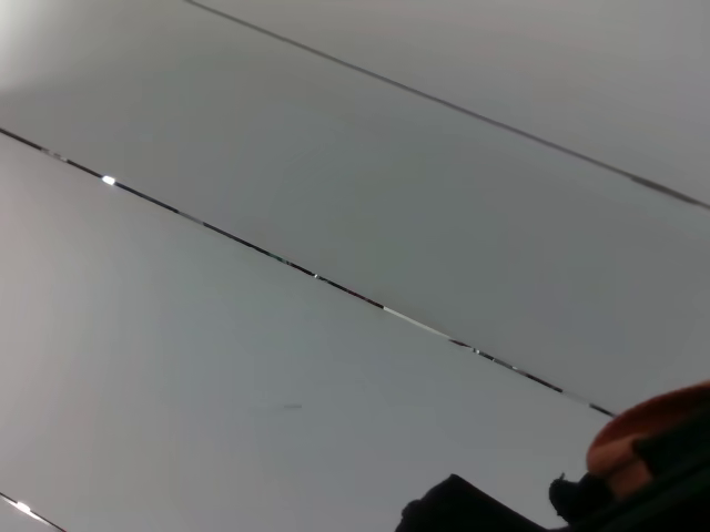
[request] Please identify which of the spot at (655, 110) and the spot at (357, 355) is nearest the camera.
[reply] the spot at (655, 110)
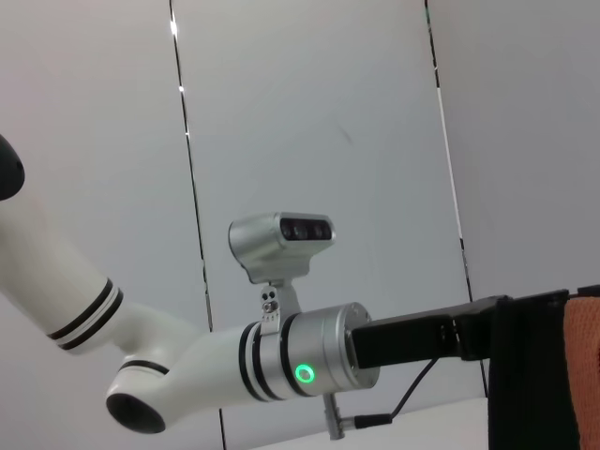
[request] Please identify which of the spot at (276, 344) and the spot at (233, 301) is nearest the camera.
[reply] the spot at (276, 344)
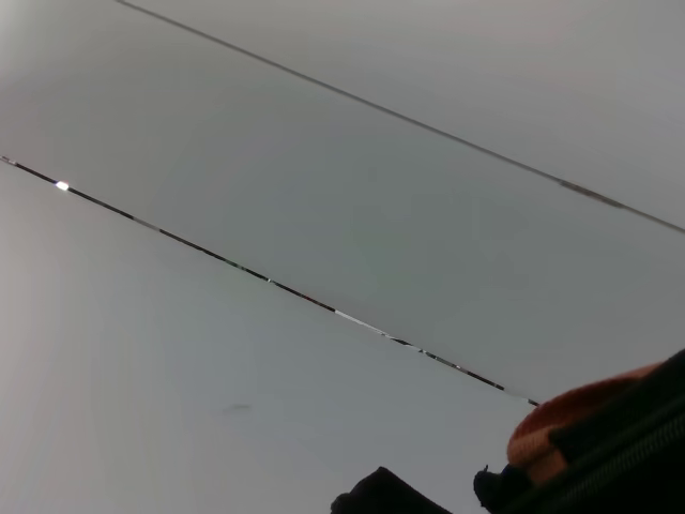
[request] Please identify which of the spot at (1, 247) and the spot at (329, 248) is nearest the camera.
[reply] the spot at (329, 248)
